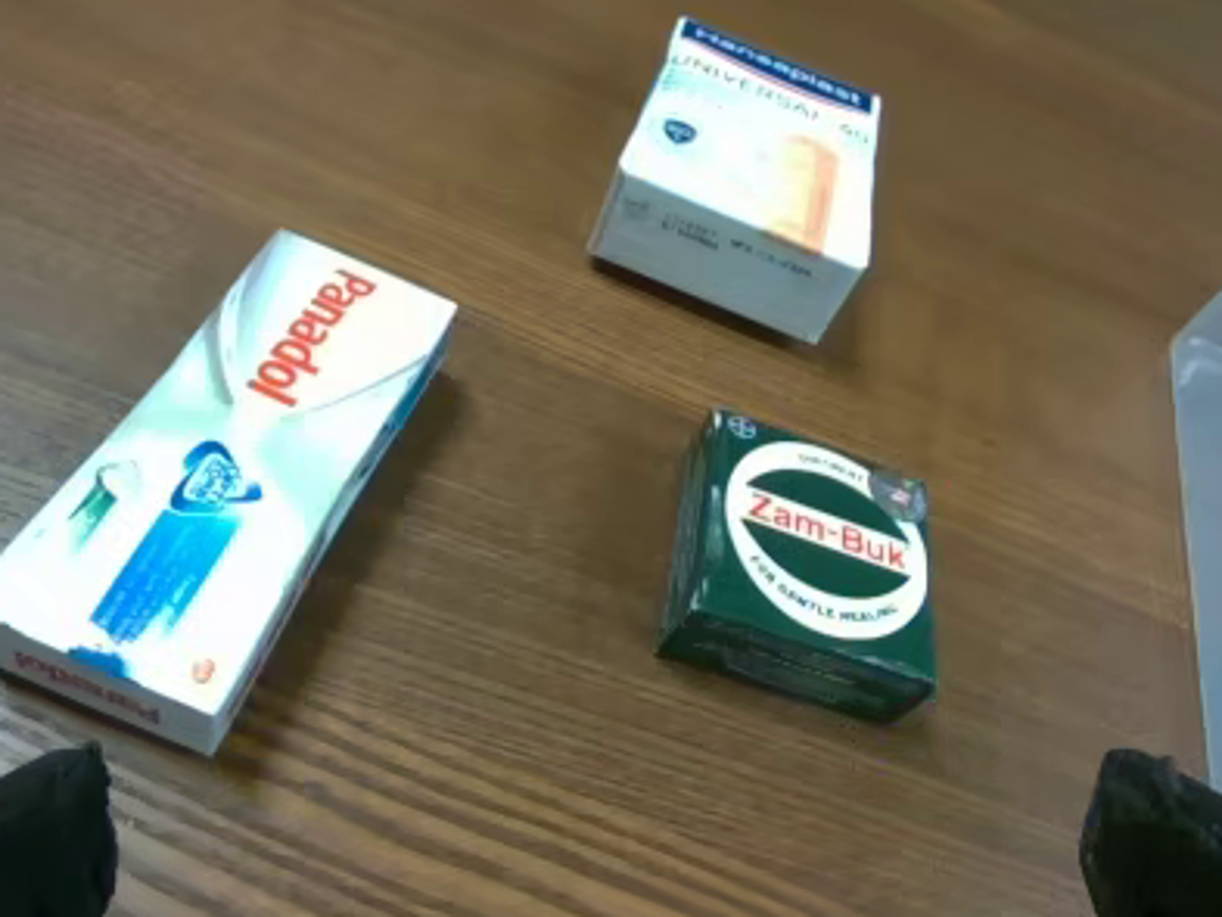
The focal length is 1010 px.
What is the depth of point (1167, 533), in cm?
32.5
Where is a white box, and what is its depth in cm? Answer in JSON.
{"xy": [129, 607], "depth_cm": 18.3}
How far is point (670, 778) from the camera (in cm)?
22.4
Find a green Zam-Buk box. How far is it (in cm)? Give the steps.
Pixel: (800, 601)
Edge pixels: (679, 528), (931, 606)
Size in pixels = √((931 - 679)² + (606 - 528)²) = 264 px
Actual size ≈ 6.3 cm
Distance from the camera = focal length · actual size / size in pixels = 1010 · 6.3 / 264 = 24.1 cm
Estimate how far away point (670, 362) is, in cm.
30.1
